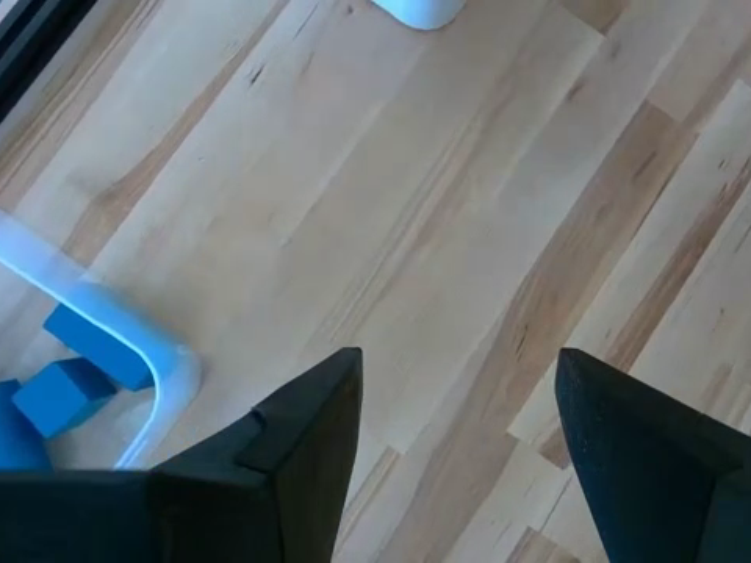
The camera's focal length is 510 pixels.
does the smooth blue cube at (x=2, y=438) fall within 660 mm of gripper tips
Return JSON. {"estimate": true}
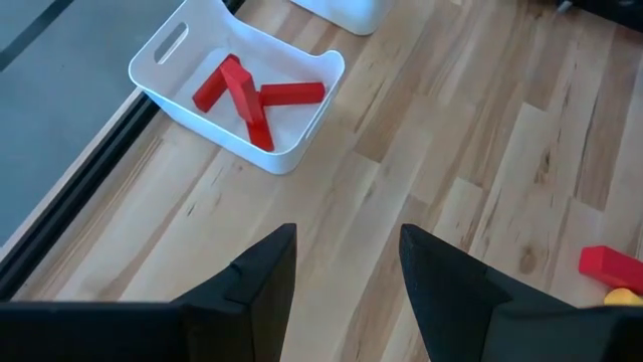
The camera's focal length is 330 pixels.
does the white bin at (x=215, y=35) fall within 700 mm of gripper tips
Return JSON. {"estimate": true}
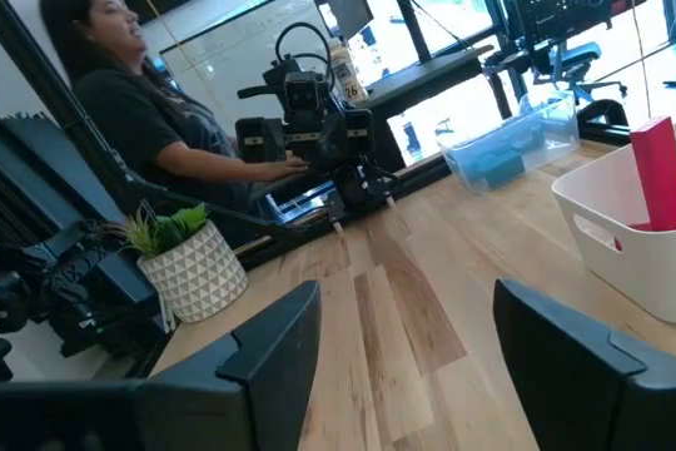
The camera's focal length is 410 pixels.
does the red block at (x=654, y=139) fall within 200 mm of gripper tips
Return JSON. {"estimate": false}
